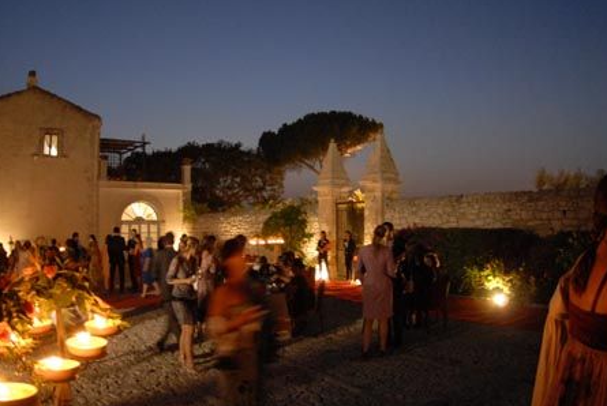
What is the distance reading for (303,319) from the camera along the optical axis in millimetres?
10865

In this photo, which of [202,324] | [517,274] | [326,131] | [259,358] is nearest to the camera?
[259,358]

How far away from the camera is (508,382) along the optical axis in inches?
285

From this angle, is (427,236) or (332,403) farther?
(427,236)

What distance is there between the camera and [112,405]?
21.9 feet

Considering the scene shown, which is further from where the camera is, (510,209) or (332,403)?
(510,209)

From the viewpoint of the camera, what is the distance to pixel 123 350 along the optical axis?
9.75m

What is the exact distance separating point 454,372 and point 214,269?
3615mm

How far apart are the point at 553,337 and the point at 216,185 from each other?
45475mm

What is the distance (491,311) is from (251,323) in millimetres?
9128

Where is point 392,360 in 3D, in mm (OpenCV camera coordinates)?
(1246, 2224, 8516)

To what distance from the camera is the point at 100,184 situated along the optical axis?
87.7ft

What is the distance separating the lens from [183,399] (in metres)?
6.81

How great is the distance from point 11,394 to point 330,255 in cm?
1644

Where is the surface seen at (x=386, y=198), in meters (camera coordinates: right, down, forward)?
(2.53, -0.12, 18.85)

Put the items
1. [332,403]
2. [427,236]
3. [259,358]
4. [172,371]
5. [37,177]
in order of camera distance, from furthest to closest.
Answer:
[37,177] > [427,236] > [172,371] > [332,403] > [259,358]

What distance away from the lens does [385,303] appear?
8559 millimetres

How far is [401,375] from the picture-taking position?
768cm

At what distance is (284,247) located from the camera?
20.6m

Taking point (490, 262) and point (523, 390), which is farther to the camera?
point (490, 262)

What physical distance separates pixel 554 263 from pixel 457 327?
3.67 m

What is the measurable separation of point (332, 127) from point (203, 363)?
35.8m

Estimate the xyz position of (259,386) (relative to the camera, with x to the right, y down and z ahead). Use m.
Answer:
(-0.36, 1.51, 4.90)
